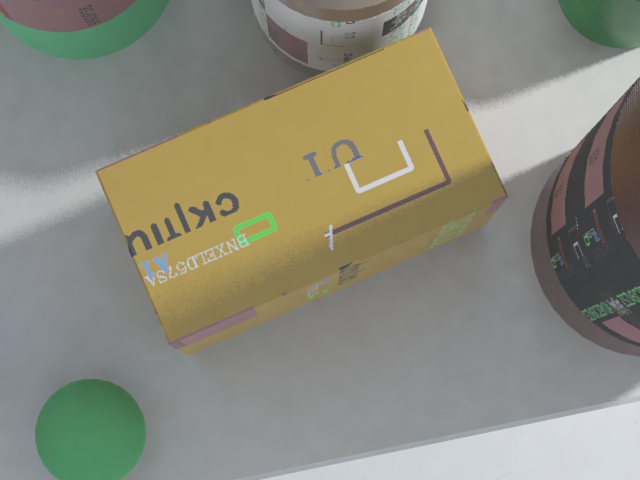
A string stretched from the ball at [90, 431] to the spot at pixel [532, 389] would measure 166 millimeters.
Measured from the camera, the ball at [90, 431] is 509 millimeters away.
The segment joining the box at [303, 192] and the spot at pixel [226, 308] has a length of 46 millimeters.
